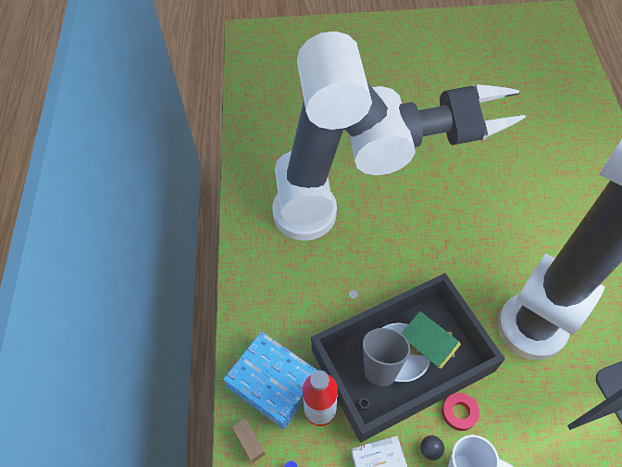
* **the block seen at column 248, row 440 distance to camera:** 106.7 cm
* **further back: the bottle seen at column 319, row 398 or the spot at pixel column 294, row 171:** the spot at pixel column 294, row 171
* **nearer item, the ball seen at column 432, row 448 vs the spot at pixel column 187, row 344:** the ball seen at column 432, row 448
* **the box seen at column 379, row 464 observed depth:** 104.4 cm
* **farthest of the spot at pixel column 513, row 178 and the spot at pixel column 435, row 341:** the spot at pixel column 513, row 178
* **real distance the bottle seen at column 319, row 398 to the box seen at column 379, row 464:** 18.4 cm
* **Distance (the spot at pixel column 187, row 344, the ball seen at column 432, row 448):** 99.2 cm
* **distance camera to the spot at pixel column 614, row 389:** 112.3 cm
